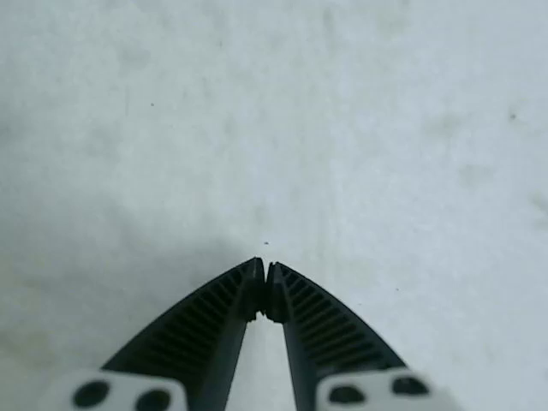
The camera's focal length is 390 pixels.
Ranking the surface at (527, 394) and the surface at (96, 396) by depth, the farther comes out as the surface at (527, 394).
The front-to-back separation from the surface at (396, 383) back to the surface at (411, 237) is 8 cm.
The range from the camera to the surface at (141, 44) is 14 cm.
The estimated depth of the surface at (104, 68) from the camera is 13 cm.
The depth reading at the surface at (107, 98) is 13 cm.
